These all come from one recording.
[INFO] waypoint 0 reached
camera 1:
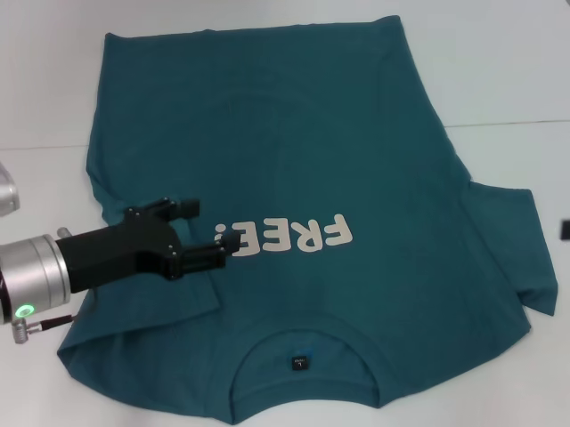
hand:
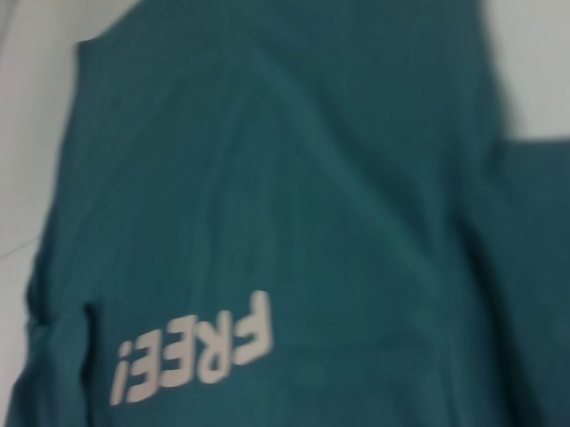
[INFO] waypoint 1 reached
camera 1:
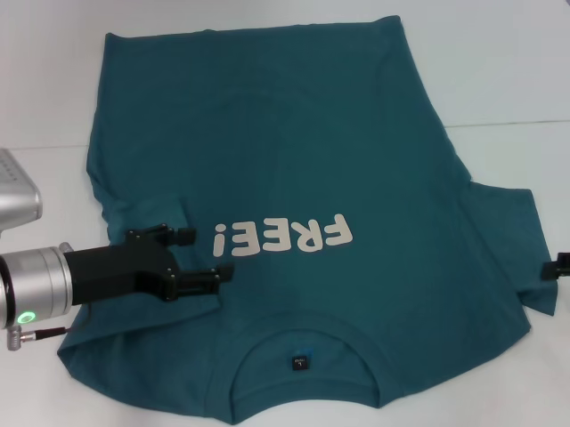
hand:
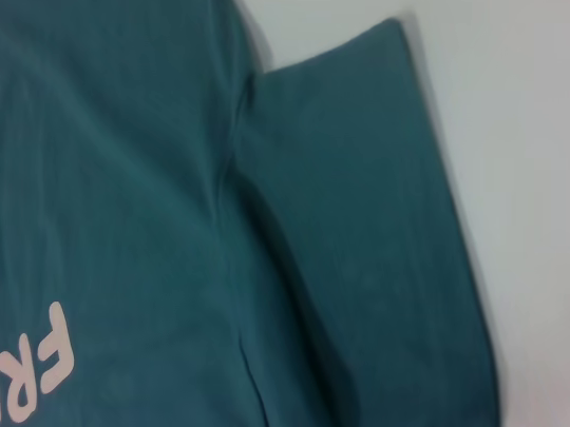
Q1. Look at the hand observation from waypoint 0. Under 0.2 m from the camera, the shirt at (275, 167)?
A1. No

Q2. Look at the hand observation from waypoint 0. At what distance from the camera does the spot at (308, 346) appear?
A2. 0.396 m

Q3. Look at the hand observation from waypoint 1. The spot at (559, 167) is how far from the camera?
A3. 0.220 m

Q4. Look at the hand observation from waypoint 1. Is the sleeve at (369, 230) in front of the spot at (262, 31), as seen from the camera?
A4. Yes

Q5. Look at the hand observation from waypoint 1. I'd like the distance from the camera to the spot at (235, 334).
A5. 0.286 m

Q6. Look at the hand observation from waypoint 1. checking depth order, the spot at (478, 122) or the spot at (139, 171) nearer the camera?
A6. The spot at (478, 122)

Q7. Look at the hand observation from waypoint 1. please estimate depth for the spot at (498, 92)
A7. 0.238 m

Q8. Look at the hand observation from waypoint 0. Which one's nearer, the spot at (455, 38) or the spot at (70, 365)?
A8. The spot at (455, 38)

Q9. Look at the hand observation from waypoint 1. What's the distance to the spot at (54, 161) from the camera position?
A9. 0.408 m

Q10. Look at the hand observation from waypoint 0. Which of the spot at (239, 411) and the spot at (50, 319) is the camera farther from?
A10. The spot at (50, 319)

